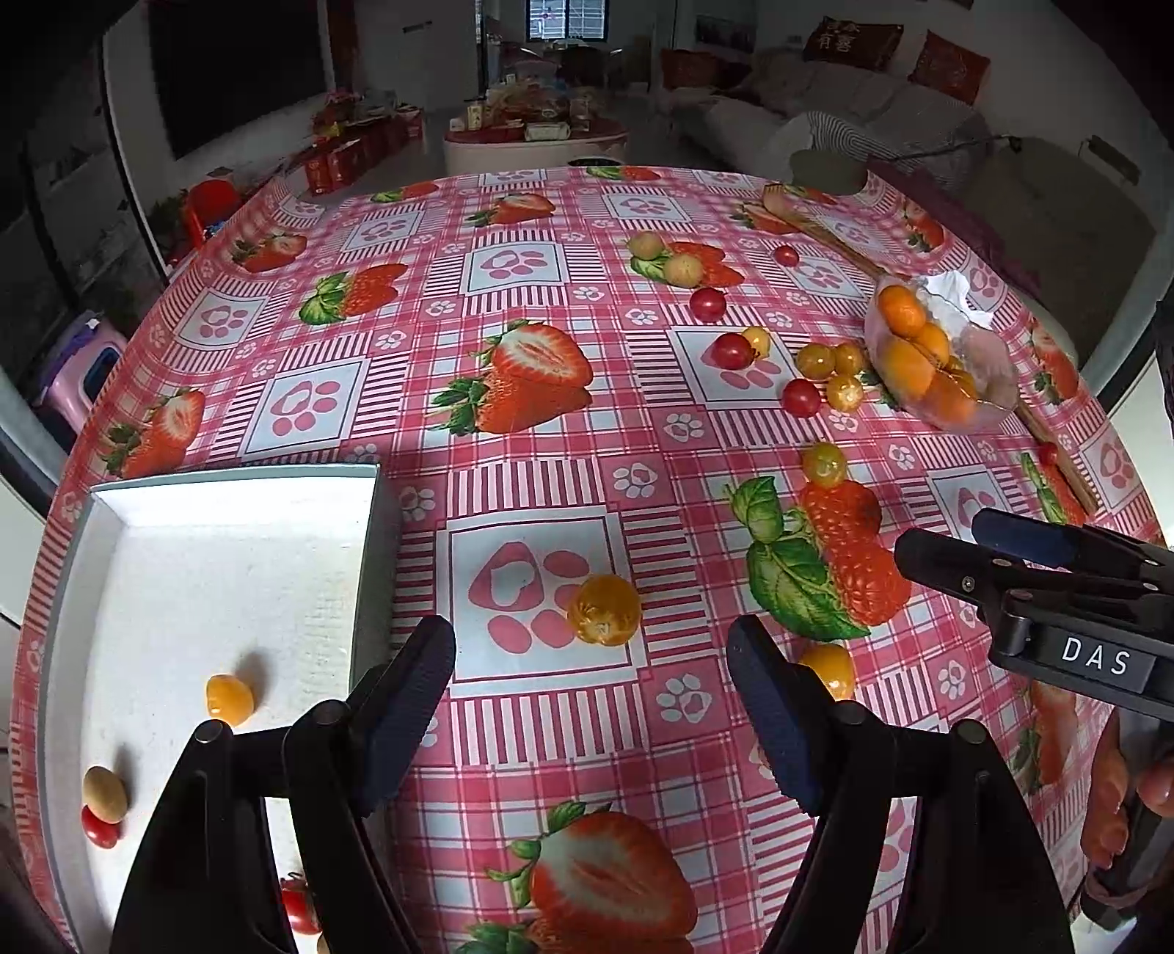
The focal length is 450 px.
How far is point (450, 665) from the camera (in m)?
0.107
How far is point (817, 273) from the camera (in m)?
0.321
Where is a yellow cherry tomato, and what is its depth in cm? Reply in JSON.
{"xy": [605, 607], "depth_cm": 14.4}
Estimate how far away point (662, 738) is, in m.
0.139
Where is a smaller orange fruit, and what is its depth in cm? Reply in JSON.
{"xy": [931, 339], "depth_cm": 23.3}
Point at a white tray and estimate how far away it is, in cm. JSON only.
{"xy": [258, 574], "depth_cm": 15.7}
